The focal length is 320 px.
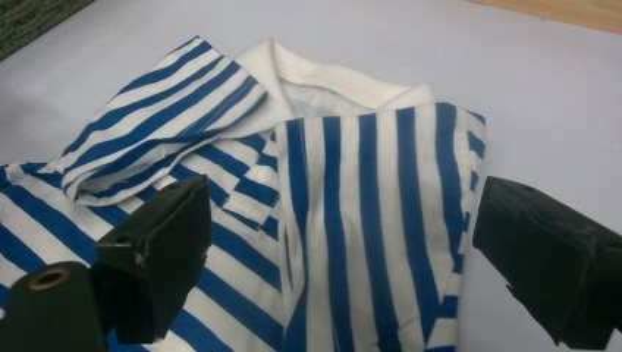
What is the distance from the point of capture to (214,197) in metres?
0.159

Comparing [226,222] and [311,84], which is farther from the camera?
[311,84]

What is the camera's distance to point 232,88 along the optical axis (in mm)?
185

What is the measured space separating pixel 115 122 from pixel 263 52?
97 mm

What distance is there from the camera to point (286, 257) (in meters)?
0.142

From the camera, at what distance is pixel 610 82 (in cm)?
19.8

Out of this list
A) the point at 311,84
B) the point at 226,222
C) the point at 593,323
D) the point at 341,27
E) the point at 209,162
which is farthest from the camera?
the point at 341,27

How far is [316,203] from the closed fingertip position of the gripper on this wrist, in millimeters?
39

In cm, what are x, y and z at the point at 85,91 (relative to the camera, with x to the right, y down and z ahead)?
(-15.6, -5.8, 22.0)

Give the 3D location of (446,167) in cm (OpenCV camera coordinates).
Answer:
(6.3, -0.3, 14.7)

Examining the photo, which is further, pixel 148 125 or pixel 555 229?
pixel 148 125

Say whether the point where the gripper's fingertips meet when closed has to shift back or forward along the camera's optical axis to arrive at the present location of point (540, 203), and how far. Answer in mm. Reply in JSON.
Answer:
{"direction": "back", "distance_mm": 38}

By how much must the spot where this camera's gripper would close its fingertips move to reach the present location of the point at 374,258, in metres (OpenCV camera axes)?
(0.019, 0.029, 0.025)

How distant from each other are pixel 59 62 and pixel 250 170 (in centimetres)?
19.2

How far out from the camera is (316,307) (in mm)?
125

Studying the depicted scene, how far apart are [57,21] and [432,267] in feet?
1.091

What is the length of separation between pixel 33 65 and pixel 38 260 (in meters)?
0.177

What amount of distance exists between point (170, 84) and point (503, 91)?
208 millimetres

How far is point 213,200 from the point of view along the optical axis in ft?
0.517

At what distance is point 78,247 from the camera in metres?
0.147

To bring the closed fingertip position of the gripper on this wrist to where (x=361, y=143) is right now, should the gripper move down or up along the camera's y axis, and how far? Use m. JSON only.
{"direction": "up", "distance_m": 0.023}

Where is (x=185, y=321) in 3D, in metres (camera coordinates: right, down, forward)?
(-0.052, 0.061, 0.131)

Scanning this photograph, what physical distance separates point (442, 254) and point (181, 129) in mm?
148

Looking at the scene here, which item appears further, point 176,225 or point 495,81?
point 495,81

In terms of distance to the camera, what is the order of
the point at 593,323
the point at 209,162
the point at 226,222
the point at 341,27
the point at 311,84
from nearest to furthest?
the point at 593,323
the point at 226,222
the point at 209,162
the point at 311,84
the point at 341,27

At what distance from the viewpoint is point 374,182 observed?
0.150 m

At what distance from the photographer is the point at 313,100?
19.5 cm
